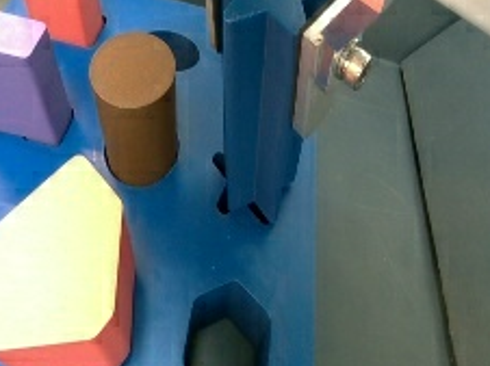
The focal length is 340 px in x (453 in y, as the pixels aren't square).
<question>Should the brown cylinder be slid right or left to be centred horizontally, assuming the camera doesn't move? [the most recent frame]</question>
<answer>right</answer>
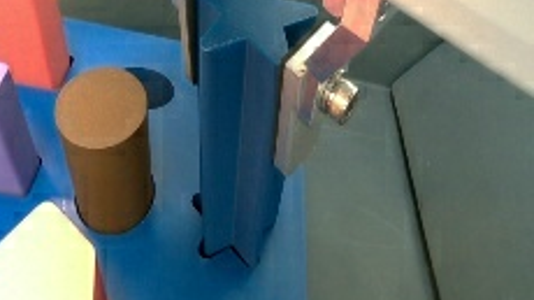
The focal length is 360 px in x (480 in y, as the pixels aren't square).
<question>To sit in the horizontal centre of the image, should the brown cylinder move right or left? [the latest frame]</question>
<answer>right</answer>
